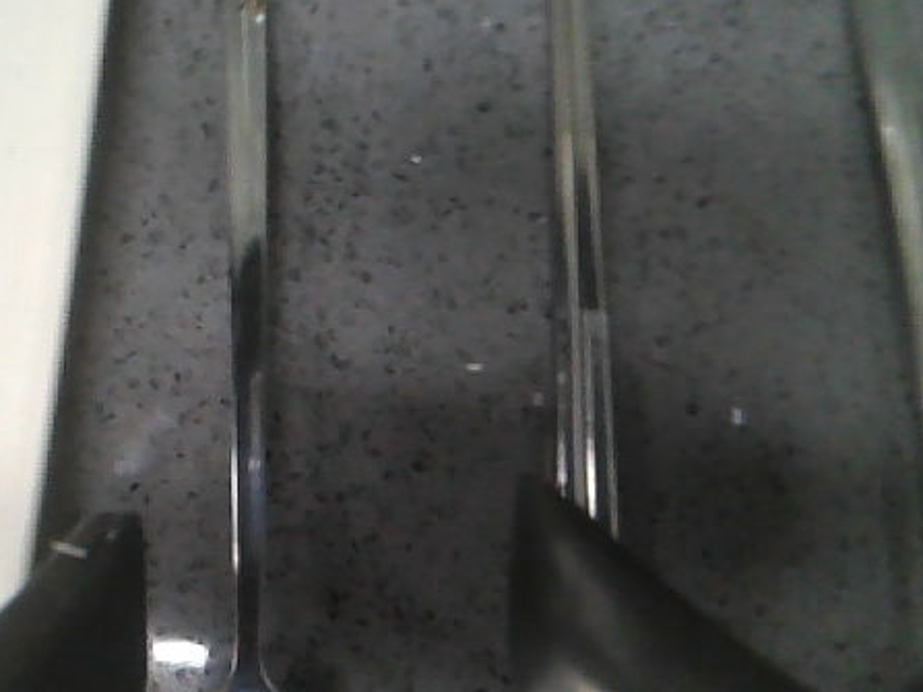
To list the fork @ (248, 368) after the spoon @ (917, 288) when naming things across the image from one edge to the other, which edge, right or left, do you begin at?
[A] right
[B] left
[A] right

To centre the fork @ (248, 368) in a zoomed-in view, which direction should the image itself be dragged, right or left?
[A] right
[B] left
[A] right

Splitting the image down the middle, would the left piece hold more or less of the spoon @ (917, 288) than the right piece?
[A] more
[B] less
[B] less

